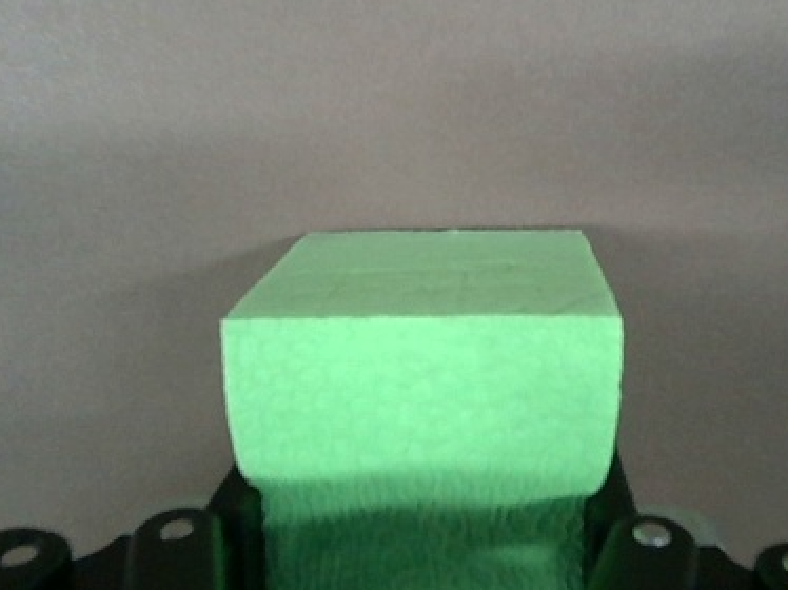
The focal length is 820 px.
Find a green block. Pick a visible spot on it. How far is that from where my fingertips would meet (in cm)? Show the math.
Where the fingertips would meet: at (435, 484), depth ≈ 16.4 cm
Green block: at (422, 382), depth ≈ 11.9 cm
Ahead = object depth - fingertip depth = 11.9 - 16.4 = -4.5 cm
Right of the fingertips ≈ 0.1 cm
Down from the fingertips ≈ -3.2 cm
Straight-line distance = sqrt(ahead^2 + right^2 + down^2) = sqrt((-4.5)^2 + 0.1^2 + (-3.2)^2) = 5.5 cm
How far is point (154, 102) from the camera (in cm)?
17.1
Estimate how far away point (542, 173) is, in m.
0.183
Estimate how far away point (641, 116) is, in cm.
18.4
